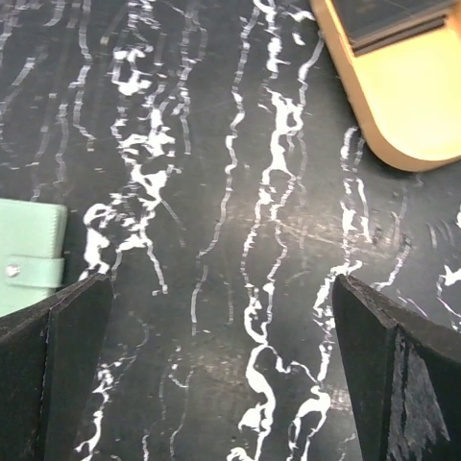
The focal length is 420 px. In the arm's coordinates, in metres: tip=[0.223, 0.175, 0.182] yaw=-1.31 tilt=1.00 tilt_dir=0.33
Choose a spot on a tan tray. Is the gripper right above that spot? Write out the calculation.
Tan tray: at (434, 86)
Where the gripper would land: (254, 286)
Error right in the picture ≈ 0.141 m
Error up in the picture ≈ 0.151 m
Picture right, in the arm's axes = (cos(yaw), sin(yaw)) = (cos(-1.31), sin(-1.31)) = (0.258, -0.966)
Picture up, in the arm's axes = (-sin(yaw), cos(yaw)) = (0.966, 0.258)
Move = error right × picture right + error up × picture up = 0.141 × (0.258, -0.966) + 0.151 × (0.966, 0.258) = (0.182, -0.097) m
New position = tip + move = (0.223, 0.175) + (0.182, -0.097) = (0.405, 0.078) m
Length of the move = √(0.182² + (-0.097)²) = 0.206 m
Lined up (within 0.02 m)? 0.206 ≥ 0.02, so no
